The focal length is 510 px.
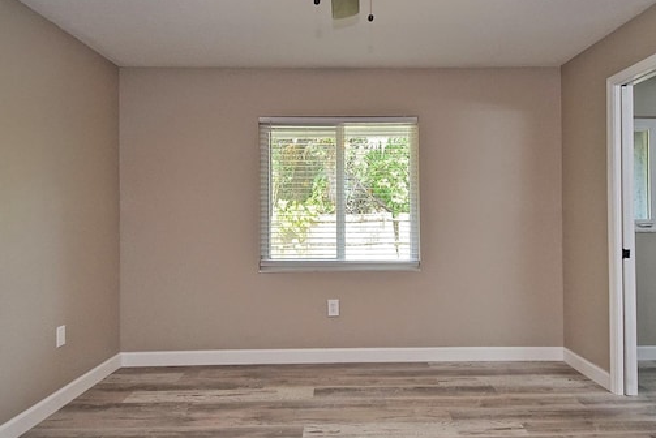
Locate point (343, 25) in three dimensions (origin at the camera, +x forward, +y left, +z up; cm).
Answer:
(311, -10, 120)

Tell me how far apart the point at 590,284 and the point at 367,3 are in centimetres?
245

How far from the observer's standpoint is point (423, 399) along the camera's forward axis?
125 inches

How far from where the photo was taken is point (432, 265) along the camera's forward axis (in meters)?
3.97

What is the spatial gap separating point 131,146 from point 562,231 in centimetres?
345

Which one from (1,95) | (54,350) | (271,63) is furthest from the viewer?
(271,63)

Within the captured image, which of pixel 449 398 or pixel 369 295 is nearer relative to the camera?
pixel 449 398

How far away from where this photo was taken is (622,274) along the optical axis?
3.17 m

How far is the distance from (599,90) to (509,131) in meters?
0.73

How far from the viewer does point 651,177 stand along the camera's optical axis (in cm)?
395

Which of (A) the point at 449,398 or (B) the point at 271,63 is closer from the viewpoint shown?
(A) the point at 449,398

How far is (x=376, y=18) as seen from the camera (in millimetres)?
3009

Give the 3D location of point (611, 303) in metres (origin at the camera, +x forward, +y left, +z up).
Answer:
(3.24, -1.84, -0.54)

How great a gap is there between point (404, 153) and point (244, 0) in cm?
174

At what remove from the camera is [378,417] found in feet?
9.54

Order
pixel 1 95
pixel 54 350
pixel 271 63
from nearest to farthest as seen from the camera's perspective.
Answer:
pixel 1 95 → pixel 54 350 → pixel 271 63

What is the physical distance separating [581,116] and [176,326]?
343cm

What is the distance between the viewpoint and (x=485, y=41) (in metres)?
3.34

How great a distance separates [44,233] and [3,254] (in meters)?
0.38

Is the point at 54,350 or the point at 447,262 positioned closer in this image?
the point at 54,350

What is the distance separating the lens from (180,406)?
315 cm

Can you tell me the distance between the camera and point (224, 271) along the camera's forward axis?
13.1 ft

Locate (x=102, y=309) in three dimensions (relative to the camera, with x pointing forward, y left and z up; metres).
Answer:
(3.74, 1.63, -0.65)
